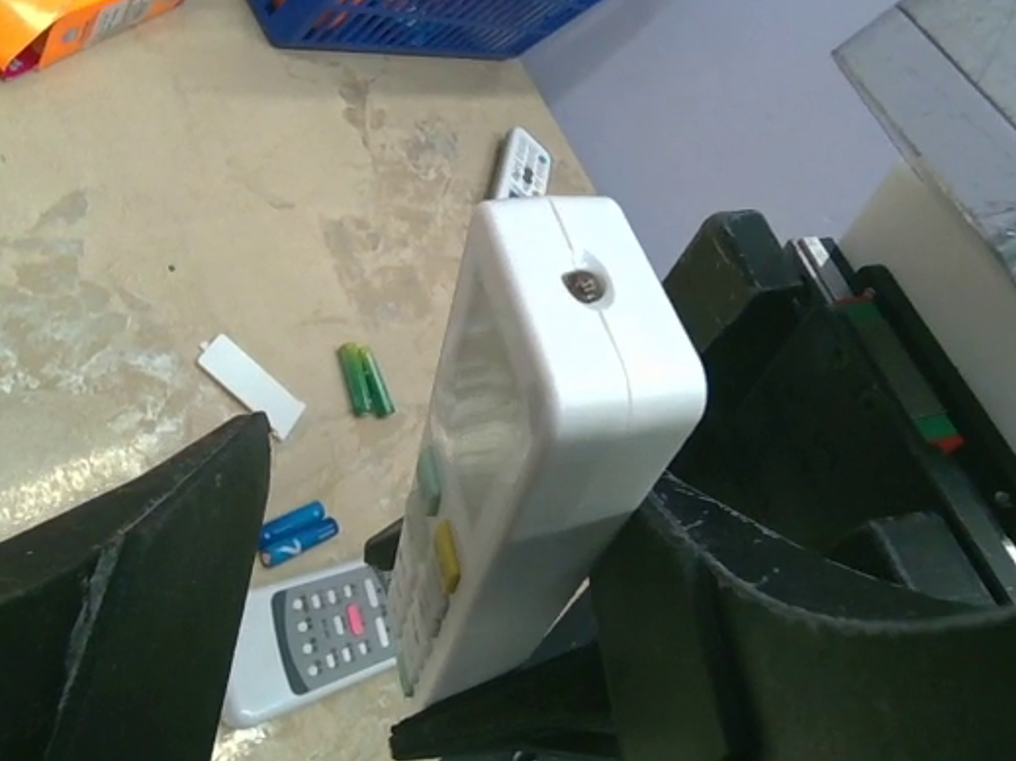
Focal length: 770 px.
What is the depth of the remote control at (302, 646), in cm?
33.2
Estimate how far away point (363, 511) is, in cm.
41.6
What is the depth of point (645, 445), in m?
0.09
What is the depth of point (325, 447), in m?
0.42
